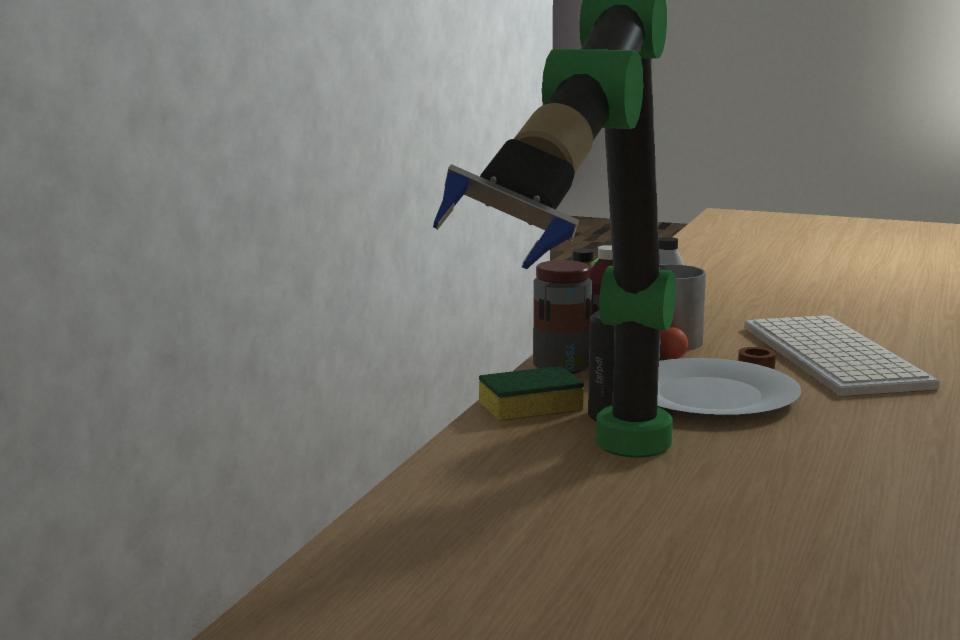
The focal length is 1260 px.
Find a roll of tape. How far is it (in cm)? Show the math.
Location: (758, 356)
Edges: (738, 351), (775, 359)
Apparent size = sqrt((775 - 738)^2 + (359 - 351)^2) = 38 px
Real size: about 4.8 cm
Distance = focal length * real size / apparent size = 1260 * 4.8 / 38 = 159.2 cm
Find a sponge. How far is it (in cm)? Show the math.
Location: (531, 393)
Edges: (479, 399), (582, 387)
Apparent size = sqrt((582 - 479)^2 + (399 - 387)^2) = 104 px
Real size: about 12.1 cm
Distance = focal length * real size / apparent size = 1260 * 12.1 / 104 = 146.6 cm
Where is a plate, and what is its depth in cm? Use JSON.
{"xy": [723, 386], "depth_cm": 154.3}
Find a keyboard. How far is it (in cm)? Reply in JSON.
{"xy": [840, 356], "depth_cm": 161.7}
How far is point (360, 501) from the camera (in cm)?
122.5
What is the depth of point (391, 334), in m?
2.12
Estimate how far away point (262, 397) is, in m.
1.74
